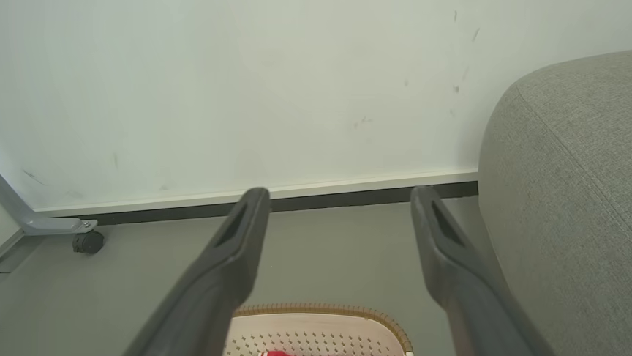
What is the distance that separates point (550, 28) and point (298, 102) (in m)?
0.452

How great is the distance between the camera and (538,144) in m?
0.363

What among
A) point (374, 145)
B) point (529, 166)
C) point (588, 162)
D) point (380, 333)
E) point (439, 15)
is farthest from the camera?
point (374, 145)

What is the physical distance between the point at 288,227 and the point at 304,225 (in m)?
0.038

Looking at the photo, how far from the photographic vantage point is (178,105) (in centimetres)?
74.3

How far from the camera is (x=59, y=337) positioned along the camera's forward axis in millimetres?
706

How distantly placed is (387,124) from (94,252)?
757 mm

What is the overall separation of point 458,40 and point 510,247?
358 mm

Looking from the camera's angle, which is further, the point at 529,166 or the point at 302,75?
the point at 302,75

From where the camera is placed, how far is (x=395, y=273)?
2.082 feet

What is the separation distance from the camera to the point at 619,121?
302mm

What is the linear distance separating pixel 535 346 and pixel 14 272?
1.168m

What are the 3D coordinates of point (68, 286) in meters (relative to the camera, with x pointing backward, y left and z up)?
(-0.817, 0.550, -0.242)

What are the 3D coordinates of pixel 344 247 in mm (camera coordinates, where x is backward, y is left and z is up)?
(-718, -58, -143)

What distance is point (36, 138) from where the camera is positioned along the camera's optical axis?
854 millimetres

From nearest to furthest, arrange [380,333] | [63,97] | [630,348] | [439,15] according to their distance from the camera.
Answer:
[630,348]
[380,333]
[439,15]
[63,97]

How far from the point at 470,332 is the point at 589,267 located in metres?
0.275

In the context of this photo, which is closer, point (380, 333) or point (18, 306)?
point (380, 333)

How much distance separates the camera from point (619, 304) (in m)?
0.223

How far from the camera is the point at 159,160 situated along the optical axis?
2.731 feet

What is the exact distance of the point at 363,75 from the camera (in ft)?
2.096

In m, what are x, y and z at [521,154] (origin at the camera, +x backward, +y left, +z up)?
(-0.387, -0.238, 0.028)
